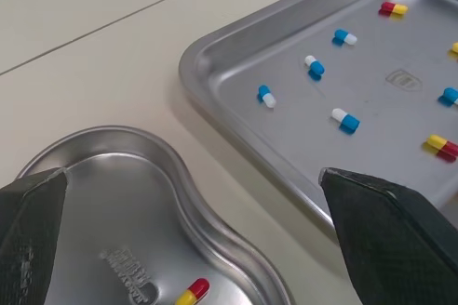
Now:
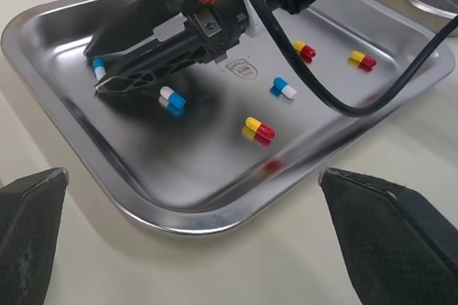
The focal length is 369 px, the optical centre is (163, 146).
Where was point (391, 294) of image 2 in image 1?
on the gripper
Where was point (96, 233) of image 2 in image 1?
[316, 262]
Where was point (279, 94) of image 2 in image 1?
[451, 104]
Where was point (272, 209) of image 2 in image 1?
out of view
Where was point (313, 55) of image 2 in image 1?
out of view
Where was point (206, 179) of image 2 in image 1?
hidden
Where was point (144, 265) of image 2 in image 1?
hidden
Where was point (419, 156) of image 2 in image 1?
out of view
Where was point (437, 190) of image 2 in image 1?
out of view
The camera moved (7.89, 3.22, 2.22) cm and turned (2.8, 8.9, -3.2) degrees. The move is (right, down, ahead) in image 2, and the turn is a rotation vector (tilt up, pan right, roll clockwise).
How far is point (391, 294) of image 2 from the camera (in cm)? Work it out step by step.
Match in image 1: it moves with the camera, so can't triangulate
Depth by eye ≈ 7.2 cm
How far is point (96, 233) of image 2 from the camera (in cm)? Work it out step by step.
Match in image 1: (316, 262)
Lens distortion: small
Corrected for the turn = (316, 262) rotated by (-2.8, -8.9, 3.2) degrees = (248, 283)
Parallax in x = 248 - 96 = 152 px
Pixels from centre = 248 - 163 = 85 px
Depth = (focal length * move right - pixels from centre * move ahead) / parallax = (369 * 7.89 - 85 * 2.22) / 152 = (2911.41 - 188.7) / 152 = 2722.71 / 152 = 17.9 cm
